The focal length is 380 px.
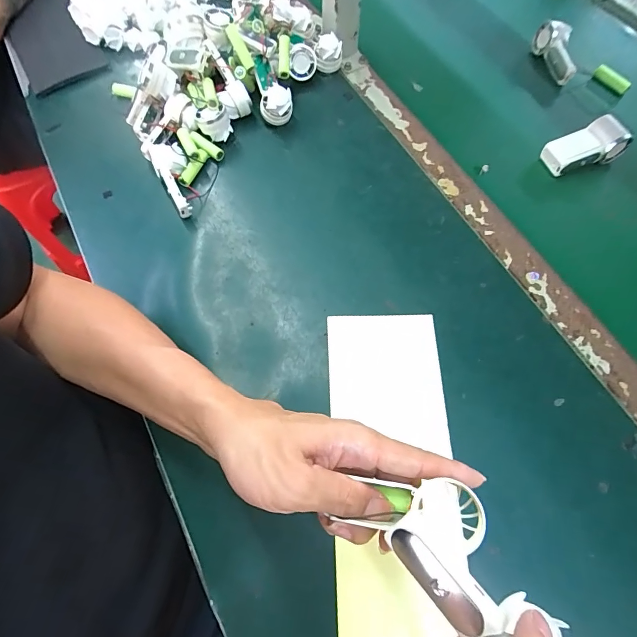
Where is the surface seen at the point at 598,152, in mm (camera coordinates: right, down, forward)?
(335, -198, 453)

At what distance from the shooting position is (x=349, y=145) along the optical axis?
497 mm

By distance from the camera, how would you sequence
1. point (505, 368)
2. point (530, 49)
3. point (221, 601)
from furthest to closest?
1. point (530, 49)
2. point (505, 368)
3. point (221, 601)

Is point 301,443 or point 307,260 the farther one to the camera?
point 307,260

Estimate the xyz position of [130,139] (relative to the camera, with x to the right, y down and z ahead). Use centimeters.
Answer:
(-25.0, -23.8, 50.5)

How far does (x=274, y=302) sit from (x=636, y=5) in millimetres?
718

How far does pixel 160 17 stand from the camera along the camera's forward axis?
0.604 m

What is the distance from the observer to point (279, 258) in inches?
17.13

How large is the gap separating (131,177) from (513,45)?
1.938 ft

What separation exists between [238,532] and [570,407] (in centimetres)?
32.3

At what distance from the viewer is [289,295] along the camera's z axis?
413 mm

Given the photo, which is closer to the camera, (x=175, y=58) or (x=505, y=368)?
(x=505, y=368)

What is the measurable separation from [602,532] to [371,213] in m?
0.379

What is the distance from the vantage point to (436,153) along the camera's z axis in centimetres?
48.4

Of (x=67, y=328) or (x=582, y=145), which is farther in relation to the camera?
(x=582, y=145)

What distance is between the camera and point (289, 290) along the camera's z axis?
1.365ft

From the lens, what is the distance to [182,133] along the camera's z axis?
0.487 metres

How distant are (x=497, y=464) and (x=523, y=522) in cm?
5.0

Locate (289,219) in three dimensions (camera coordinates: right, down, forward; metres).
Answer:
(-0.036, -0.119, 0.460)

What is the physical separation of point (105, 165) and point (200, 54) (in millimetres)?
187

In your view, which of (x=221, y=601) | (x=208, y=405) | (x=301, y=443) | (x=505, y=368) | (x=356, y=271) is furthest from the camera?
(x=356, y=271)

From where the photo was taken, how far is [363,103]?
1.765ft

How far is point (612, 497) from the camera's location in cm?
33.2
